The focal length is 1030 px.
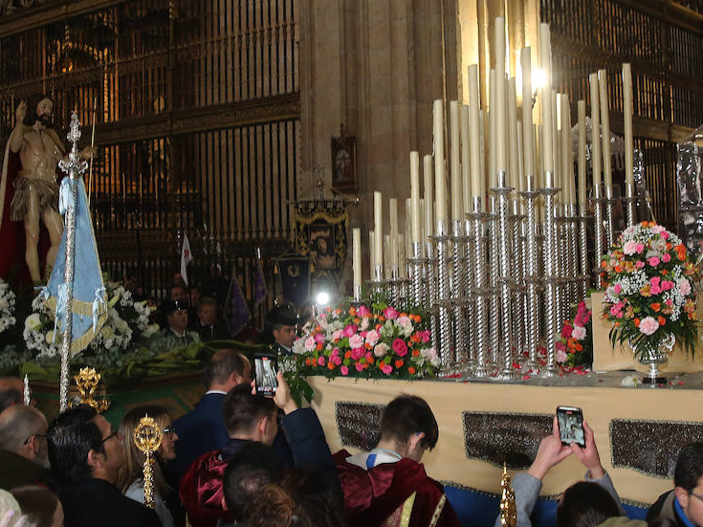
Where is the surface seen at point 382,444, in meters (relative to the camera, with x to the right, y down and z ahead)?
(0.11, 0.62, 3.52)

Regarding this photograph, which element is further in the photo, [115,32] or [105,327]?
[115,32]

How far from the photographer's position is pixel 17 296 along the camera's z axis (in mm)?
9597

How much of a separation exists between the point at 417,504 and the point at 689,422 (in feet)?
5.52

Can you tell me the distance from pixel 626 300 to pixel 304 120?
19.3ft

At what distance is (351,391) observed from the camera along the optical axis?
222 inches

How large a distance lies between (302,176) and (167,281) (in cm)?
345

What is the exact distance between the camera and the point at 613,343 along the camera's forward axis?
5.22 m

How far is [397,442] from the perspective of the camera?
3478 mm

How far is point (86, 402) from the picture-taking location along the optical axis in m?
5.56

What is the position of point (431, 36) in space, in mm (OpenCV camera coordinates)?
(743, -2093, 9475)

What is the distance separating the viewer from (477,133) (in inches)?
220

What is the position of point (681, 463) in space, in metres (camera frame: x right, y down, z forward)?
(0.97, 0.59, 2.98)

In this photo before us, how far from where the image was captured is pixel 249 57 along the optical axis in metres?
11.9

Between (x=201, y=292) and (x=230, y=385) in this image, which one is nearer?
(x=230, y=385)

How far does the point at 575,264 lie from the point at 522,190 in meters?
0.79

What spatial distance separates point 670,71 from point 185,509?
35.9 feet

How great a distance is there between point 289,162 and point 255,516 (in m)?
9.20

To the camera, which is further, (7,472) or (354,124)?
(354,124)

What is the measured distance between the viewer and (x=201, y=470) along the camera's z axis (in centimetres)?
348

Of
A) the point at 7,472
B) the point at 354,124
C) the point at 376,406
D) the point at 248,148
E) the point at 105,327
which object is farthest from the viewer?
the point at 248,148

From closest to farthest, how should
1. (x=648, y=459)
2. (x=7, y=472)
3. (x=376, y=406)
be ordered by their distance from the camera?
(x=7, y=472) → (x=648, y=459) → (x=376, y=406)

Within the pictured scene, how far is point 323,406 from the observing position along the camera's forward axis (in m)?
5.84
